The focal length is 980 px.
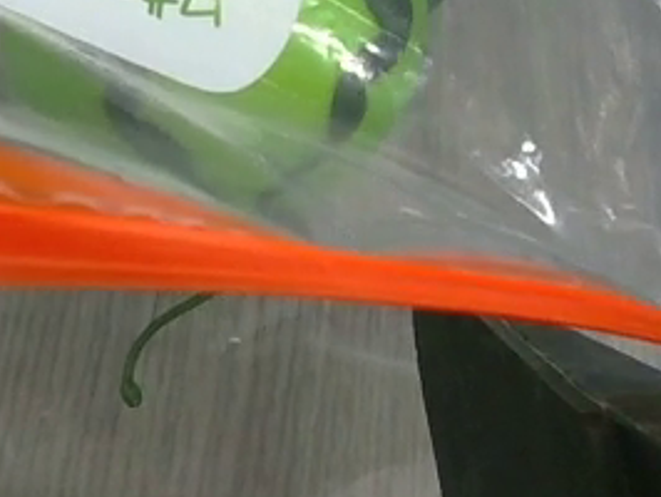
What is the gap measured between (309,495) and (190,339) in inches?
1.53

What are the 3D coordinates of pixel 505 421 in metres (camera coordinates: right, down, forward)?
(0.019, 0.019, 0.112)

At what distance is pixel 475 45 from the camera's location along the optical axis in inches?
9.88

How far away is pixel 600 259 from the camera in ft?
0.772

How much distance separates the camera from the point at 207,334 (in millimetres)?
205

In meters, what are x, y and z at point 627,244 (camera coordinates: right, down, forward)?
(0.069, -0.001, 0.240)

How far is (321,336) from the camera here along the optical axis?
0.212 metres

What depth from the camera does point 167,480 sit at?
0.189 meters

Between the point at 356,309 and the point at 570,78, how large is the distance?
0.090 meters

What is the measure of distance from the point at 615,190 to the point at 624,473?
173 mm

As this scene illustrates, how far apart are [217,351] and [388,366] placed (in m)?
0.037

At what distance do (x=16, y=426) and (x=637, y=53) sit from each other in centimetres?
18.8

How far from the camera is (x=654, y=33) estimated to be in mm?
277

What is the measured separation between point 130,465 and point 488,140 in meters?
0.114

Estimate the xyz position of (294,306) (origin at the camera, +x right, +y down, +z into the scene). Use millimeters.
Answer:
(-8, 12, 213)

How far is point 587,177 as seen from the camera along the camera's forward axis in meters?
0.246

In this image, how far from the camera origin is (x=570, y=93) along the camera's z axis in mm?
256

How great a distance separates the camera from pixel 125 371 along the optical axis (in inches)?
7.71
